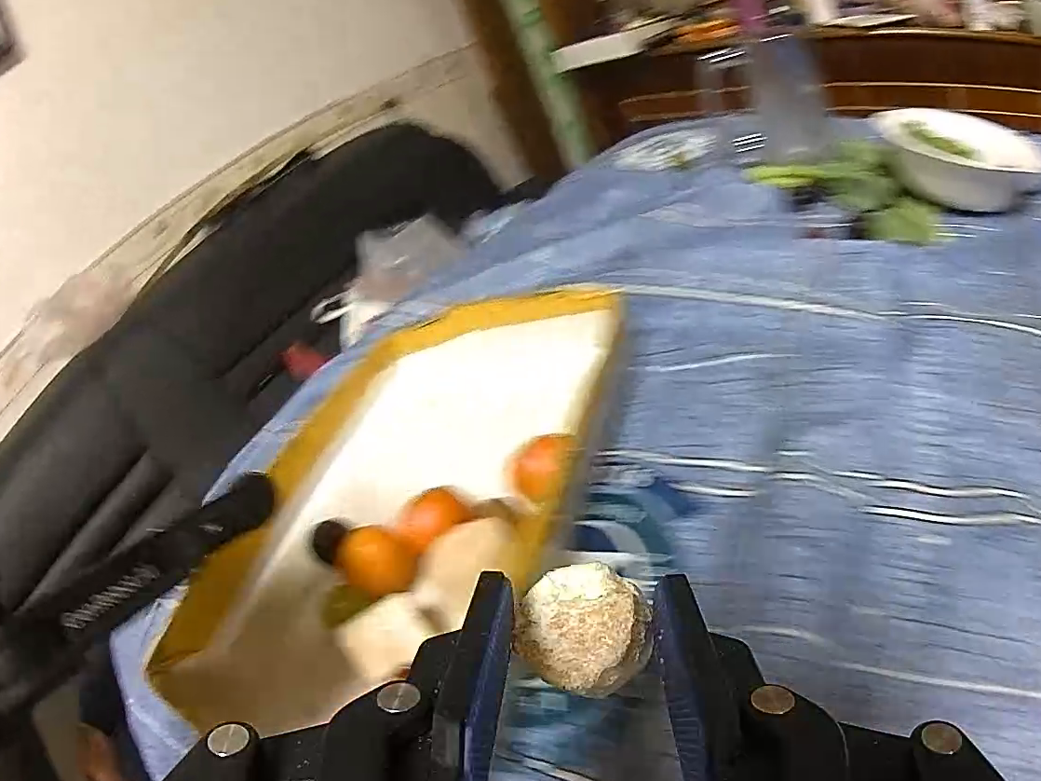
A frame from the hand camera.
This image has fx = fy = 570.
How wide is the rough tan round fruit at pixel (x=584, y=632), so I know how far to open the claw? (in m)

0.031 m

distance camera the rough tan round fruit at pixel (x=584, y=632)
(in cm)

11.8 cm

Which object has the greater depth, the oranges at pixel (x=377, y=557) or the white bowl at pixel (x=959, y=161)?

The white bowl

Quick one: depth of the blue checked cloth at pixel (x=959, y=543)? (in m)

0.185 m

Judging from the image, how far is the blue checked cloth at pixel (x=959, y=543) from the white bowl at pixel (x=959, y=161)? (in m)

0.299 m

